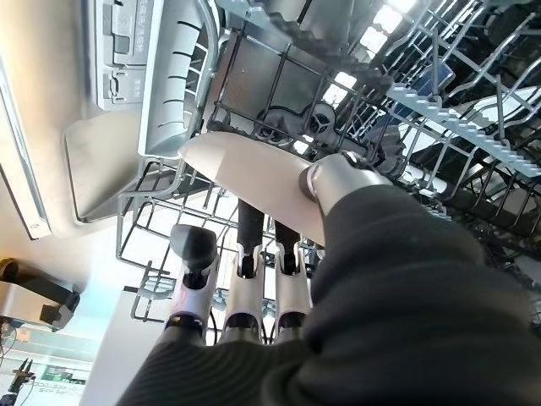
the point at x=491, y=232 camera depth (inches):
12.1
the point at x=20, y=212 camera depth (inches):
11.2
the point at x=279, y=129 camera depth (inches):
9.0
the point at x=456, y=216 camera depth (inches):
11.5
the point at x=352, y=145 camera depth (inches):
10.0
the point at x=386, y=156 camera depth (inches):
10.2
